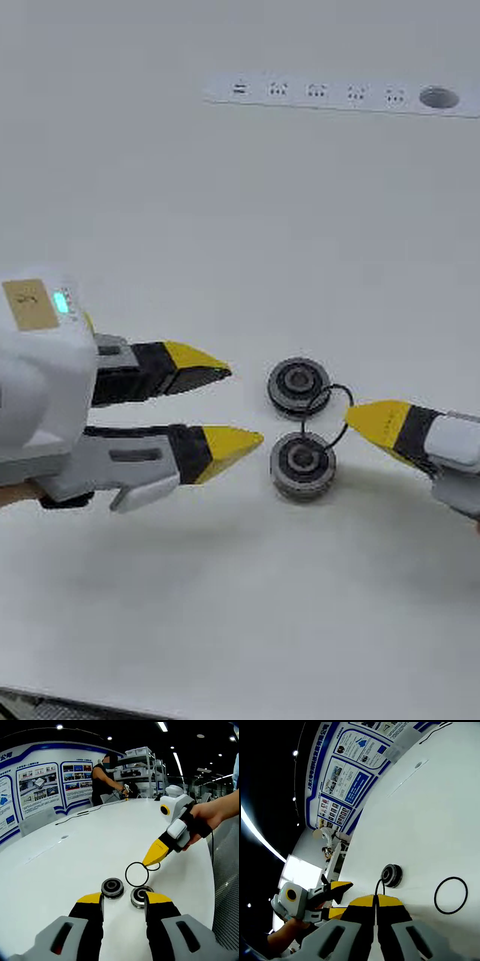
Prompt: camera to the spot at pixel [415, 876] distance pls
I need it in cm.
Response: 13.6 cm

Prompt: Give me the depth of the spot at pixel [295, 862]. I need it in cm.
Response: 362.5 cm

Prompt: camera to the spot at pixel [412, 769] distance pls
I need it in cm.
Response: 31.6 cm

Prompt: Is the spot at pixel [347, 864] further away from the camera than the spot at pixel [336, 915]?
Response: Yep

